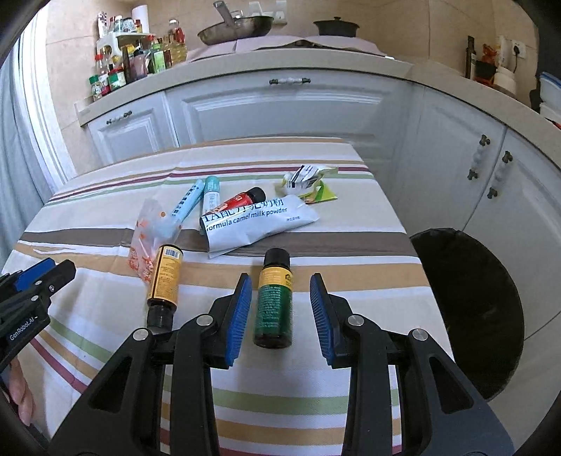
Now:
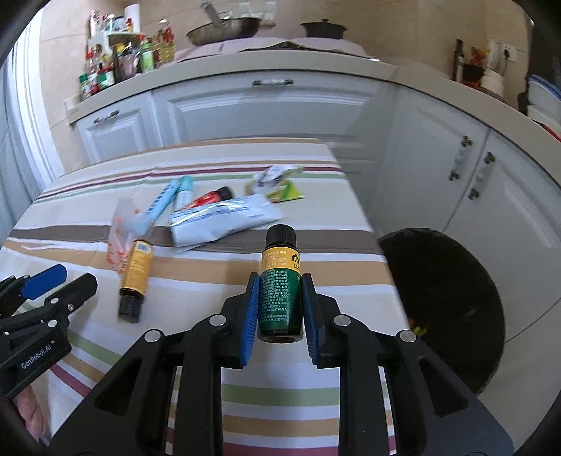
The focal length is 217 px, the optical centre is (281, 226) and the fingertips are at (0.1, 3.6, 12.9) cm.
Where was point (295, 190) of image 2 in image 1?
[328, 191]
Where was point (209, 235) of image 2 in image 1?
[245, 239]
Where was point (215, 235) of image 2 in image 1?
[251, 238]
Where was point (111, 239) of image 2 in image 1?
[135, 244]
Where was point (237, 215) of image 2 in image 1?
[274, 217]
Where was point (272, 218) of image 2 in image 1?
[309, 220]
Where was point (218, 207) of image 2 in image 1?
[253, 210]
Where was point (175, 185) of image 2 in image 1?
[201, 185]
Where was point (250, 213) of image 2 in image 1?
[287, 215]
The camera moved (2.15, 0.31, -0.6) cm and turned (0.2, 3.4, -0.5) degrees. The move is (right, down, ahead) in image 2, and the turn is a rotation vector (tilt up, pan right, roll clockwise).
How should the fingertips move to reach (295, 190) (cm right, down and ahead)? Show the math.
Same point in image 1: (328, 191)
Lens distortion: small
With the camera's turn undone = (328, 191) rotated by (-0.2, -3.4, 0.5) degrees = (315, 193)
Disparity in x = 315 − 295 = 20 px
Pixels from centre = 315 − 281 = 34 px
Depth = (focal length × move right − pixels from centre × move ahead) ÷ disparity = (217 × 2.15 − 34 × (-0.6)) ÷ 20 = (466.55 − (-20.4)) ÷ 20 = 486.95 ÷ 20 = 24.3 cm
Right of the camera = (x − centre x) × depth ÷ focal length = (295 − 281) × 24.3 ÷ 217 = 1.6 cm
Down from the camera = (y − centre y) × depth ÷ focal length = (190 − 226) × 24.3 ÷ 217 = -4.0 cm
From the fingertips = (right, down, depth) − fingertips = (1.6, -4.0, 24.3) − (0.1, 3.6, 12.9) = (1.5, -7.6, 11.4) cm
If I closed now, would that point be between the fingertips? no
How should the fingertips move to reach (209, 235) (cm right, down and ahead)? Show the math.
Same point in image 1: (245, 239)
Lens distortion: too large to triangulate
Depth ≈ 17.9 cm
Right of the camera ≈ -6.2 cm
Down from the camera ≈ 0.8 cm
From the fingertips = (right, down, depth) − fingertips = (-6.2, 0.8, 17.9) − (0.1, 3.6, 12.9) = (-6.3, -2.8, 5.0) cm
If I closed now, would that point be between the fingertips? no
